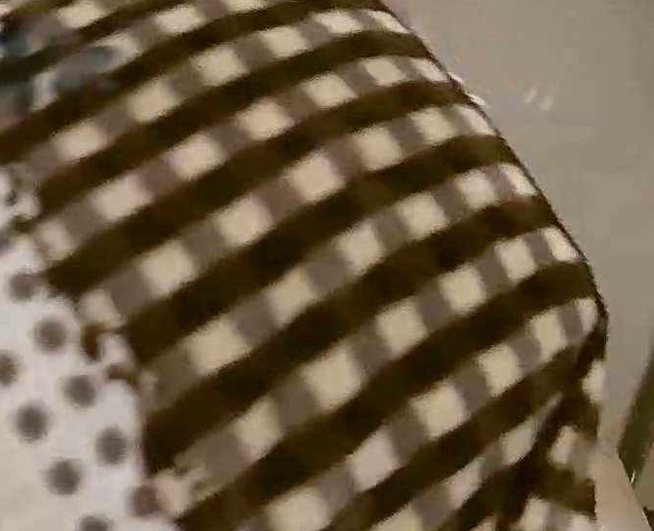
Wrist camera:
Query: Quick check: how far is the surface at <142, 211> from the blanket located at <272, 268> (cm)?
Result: Approximately 5.1 centimetres.
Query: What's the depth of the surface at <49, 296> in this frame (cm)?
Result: Its depth is about 19.4 centimetres.
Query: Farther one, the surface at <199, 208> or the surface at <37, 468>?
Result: I'd go with the surface at <199, 208>.
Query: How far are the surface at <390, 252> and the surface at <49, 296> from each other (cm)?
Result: Close to 12.3 centimetres.
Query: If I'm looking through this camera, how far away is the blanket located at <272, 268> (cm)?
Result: Around 20.7 centimetres.
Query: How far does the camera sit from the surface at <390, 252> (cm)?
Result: 21.7 centimetres, roughly.
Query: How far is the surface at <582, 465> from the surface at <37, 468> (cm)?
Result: roughly 20.9 centimetres
